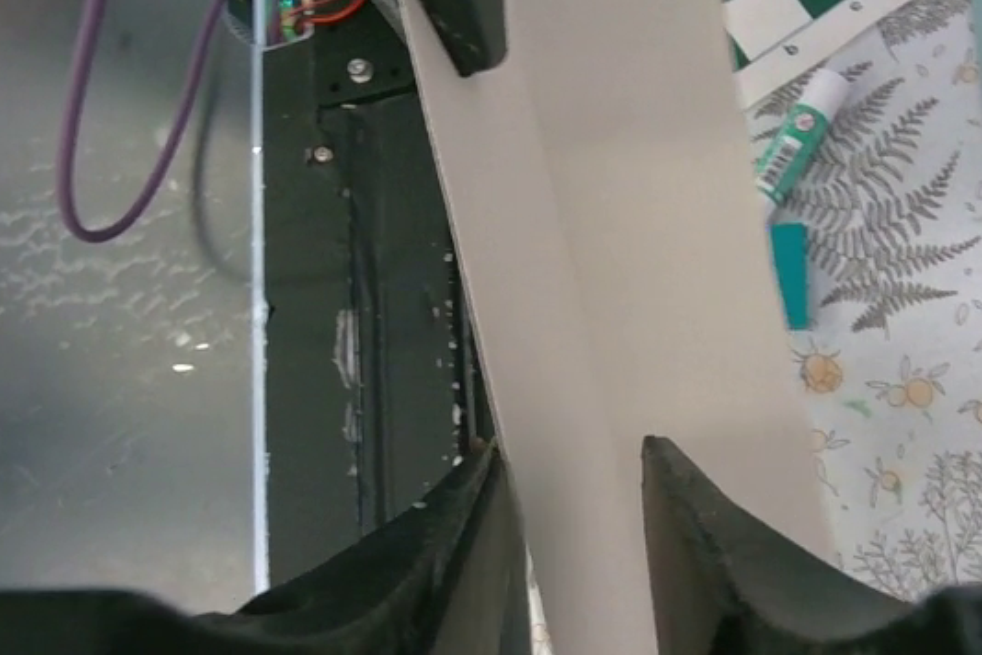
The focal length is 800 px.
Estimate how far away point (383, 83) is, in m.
0.465
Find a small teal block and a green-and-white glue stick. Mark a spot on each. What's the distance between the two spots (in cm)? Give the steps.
Small teal block: at (793, 230), depth ≈ 38.2 cm
Green-and-white glue stick: at (824, 92), depth ≈ 38.4 cm
Gap in the image plane ≈ 6.9 cm
Depth gap = 38.4 - 38.2 = 0.2 cm
Distance = sqrt(gap in the image plane^2 + depth gap^2) = sqrt(6.9^2 + 0.2^2) = 6.9 cm
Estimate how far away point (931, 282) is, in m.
0.371
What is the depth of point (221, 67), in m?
0.509
